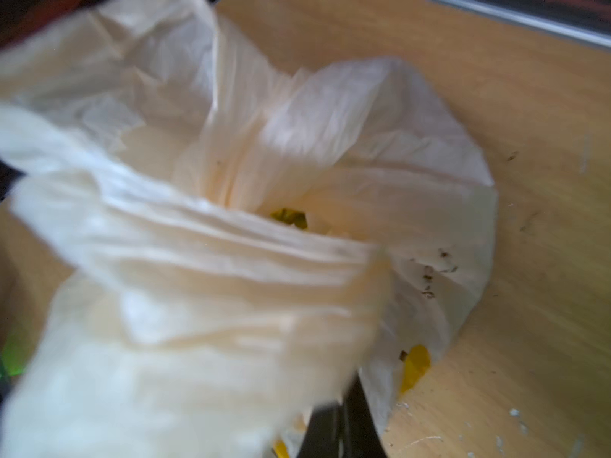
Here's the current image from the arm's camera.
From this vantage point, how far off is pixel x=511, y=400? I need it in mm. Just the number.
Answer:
192
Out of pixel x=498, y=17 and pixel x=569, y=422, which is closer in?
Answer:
pixel x=569, y=422
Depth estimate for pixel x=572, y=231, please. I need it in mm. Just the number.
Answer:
220
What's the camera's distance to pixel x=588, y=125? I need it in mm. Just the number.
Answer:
250
